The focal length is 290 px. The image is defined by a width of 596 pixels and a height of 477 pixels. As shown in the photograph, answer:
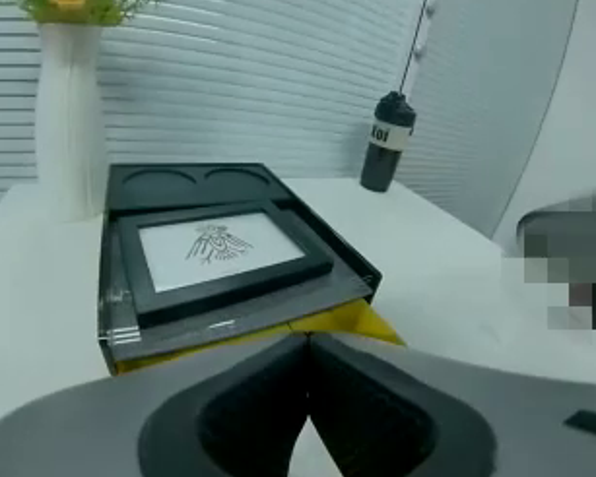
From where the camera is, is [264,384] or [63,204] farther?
[63,204]

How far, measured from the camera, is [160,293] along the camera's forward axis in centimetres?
17.8

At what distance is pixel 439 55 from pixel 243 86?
51.7 cm

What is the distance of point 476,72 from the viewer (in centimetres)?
69.9

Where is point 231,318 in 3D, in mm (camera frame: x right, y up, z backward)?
(-44, -54, -195)

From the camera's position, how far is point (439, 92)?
0.67 m

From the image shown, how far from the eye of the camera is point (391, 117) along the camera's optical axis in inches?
20.74

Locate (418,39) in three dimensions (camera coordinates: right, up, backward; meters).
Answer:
(0.275, 0.444, -0.536)

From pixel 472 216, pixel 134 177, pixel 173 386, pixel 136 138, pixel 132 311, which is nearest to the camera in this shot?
pixel 173 386

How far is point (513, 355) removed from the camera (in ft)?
0.93

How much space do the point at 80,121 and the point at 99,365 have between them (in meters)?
0.26

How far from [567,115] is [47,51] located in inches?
70.90

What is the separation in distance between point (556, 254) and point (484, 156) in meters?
1.06

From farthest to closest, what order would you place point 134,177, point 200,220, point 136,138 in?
1. point 136,138
2. point 134,177
3. point 200,220

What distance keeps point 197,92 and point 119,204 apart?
0.29 metres

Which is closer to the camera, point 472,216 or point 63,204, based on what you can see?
point 63,204

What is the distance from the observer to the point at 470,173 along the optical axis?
97.2 centimetres

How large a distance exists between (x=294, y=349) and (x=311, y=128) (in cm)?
54.6

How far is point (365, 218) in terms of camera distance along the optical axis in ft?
1.68

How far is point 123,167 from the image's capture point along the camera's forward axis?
0.30m

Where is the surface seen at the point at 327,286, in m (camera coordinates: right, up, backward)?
(0.023, -0.039, -0.238)

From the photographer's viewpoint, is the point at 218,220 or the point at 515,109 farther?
the point at 515,109

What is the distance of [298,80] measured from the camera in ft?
1.64
